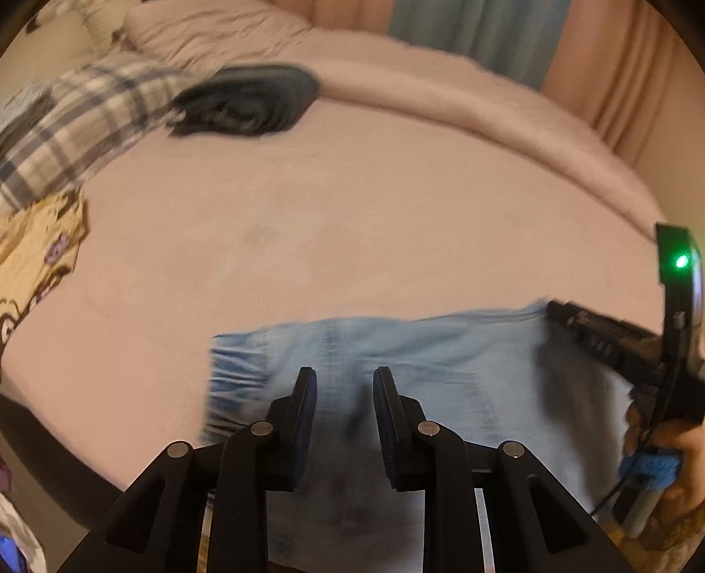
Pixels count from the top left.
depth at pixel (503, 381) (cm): 18
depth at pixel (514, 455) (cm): 6
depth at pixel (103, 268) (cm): 19
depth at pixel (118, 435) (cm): 12
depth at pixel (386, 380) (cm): 10
